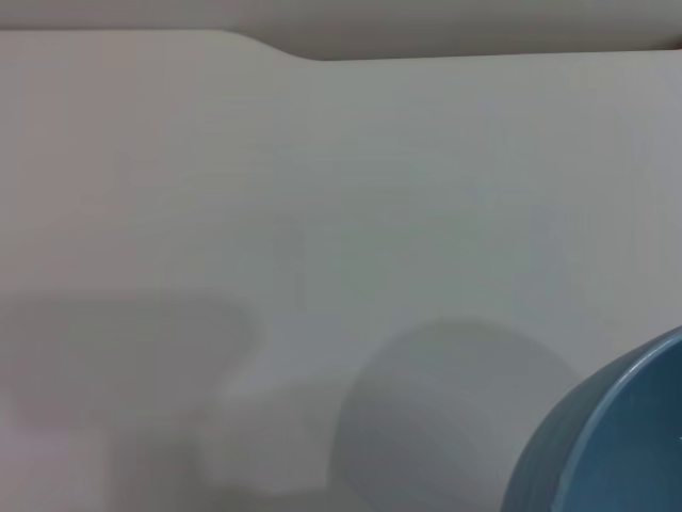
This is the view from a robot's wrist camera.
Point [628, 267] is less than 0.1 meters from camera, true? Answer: no
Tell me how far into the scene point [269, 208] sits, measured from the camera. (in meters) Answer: 0.305 meters or so.
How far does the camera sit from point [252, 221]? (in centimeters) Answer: Roughly 29.9 centimeters from the viewpoint.
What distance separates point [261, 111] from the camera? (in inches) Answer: Its depth is about 13.2 inches.
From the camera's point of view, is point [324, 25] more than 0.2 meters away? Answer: yes
